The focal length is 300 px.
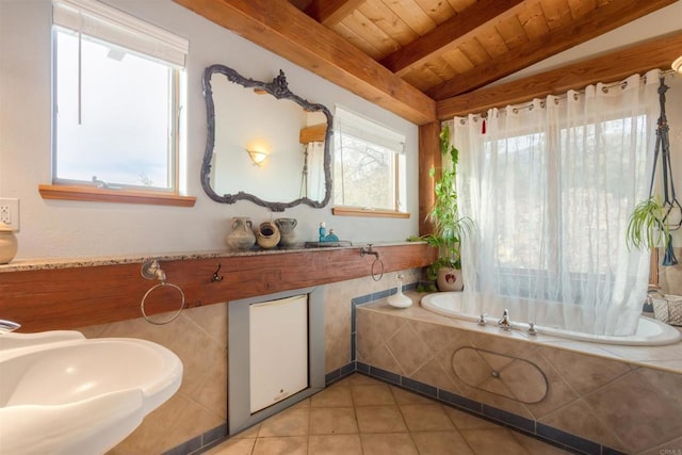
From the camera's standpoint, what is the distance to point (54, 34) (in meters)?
1.18

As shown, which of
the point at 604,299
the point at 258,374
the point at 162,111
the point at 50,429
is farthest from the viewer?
the point at 604,299

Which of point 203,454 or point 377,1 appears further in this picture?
point 377,1

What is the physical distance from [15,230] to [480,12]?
284cm

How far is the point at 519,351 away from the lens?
66.9 inches

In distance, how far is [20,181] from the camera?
3.60 ft

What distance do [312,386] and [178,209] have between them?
4.75 ft

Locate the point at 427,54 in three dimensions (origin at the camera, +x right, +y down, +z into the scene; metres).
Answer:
(0.69, -1.37, 2.38)

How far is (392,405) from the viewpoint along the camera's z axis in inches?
76.6

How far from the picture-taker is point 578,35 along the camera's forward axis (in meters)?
2.39

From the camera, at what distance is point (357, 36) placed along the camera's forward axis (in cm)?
220

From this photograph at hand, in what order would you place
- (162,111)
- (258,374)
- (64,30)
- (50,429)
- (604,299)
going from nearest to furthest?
(50,429) → (64,30) → (162,111) → (258,374) → (604,299)

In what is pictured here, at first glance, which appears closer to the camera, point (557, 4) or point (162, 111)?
point (162, 111)

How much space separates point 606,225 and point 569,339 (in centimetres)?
102

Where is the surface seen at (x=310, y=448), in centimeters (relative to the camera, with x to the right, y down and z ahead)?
(-16, 115, 156)

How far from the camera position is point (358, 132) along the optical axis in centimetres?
250

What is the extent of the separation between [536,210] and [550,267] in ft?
1.57

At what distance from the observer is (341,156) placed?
2.40 metres

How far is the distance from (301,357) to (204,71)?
1.79 metres

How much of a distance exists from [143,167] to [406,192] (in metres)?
2.28

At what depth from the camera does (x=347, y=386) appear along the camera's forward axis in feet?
7.14

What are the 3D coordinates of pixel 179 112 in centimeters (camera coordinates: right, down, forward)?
(-81, -58, 151)

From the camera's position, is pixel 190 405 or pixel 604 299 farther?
pixel 604 299
